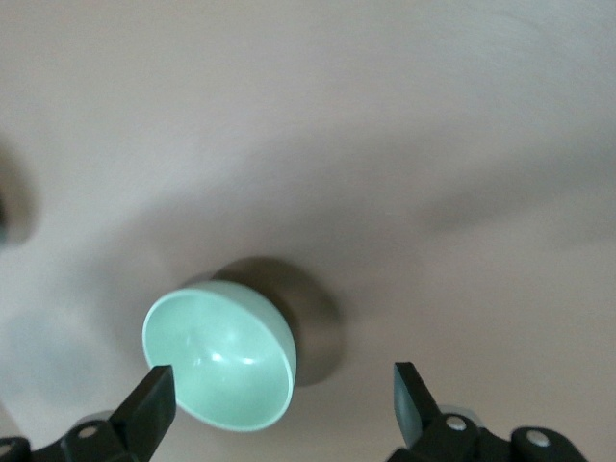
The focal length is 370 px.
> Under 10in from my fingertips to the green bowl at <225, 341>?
yes
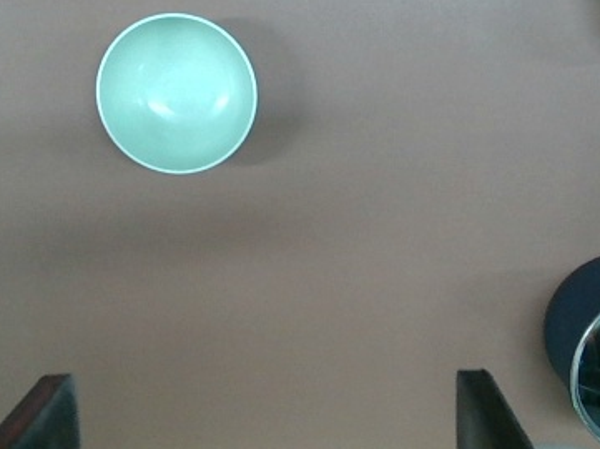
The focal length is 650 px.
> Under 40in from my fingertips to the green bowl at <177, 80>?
yes
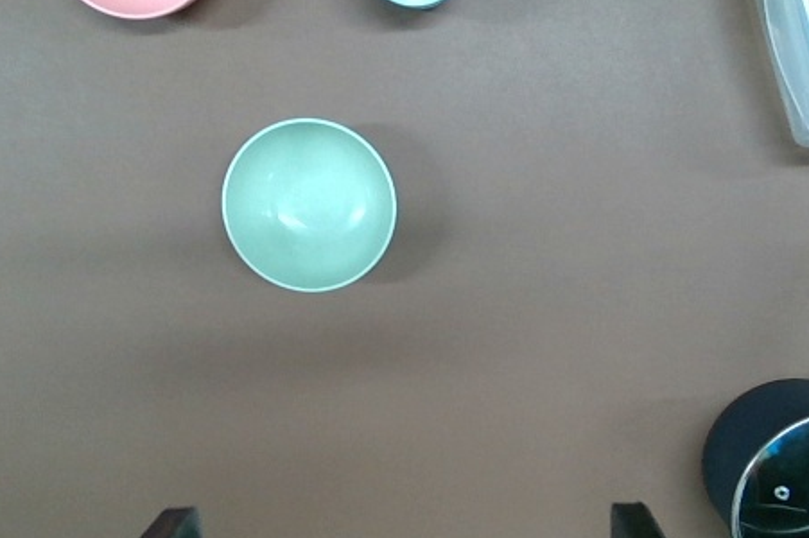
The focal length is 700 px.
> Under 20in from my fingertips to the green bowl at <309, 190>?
yes
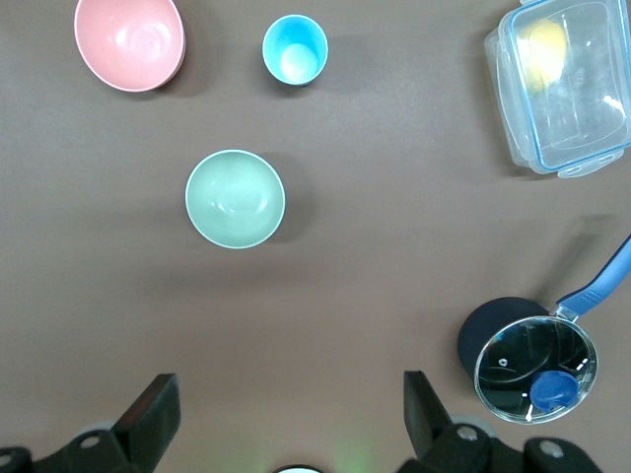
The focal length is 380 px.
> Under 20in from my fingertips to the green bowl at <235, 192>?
yes
